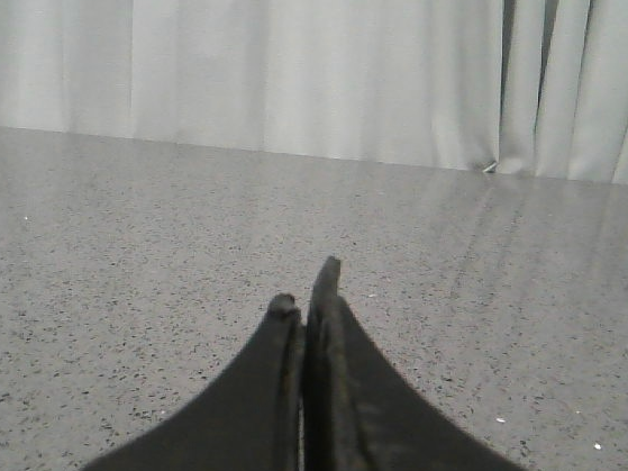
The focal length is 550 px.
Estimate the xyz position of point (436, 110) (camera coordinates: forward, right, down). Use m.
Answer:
(0.773, 0.173, -0.177)

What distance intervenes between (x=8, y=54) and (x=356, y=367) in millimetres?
800

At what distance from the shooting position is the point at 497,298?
405 millimetres

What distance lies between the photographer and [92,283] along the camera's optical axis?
1.189 ft

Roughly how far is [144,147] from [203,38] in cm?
16.5

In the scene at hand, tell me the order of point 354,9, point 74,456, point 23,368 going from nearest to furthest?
point 74,456
point 23,368
point 354,9

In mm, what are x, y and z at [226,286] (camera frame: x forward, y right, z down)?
(379, -60, 34)

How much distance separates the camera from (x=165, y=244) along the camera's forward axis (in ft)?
1.433

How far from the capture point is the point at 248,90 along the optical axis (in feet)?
2.469

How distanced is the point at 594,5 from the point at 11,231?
757mm

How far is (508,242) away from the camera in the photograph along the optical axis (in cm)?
52.3

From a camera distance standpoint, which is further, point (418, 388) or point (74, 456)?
point (418, 388)

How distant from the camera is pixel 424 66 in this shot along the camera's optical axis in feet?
2.452

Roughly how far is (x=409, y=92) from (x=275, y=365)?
28.46 inches

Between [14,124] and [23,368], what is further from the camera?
[14,124]

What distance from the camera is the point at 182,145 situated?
0.769 meters

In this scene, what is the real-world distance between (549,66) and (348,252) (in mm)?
493

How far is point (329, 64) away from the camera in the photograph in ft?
2.438

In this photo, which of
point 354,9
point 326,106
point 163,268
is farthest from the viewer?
point 326,106

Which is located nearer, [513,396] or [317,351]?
[317,351]

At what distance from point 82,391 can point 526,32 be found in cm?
70.3

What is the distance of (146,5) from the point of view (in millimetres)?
702

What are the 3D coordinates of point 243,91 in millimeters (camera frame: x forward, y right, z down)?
(753, -98, -199)
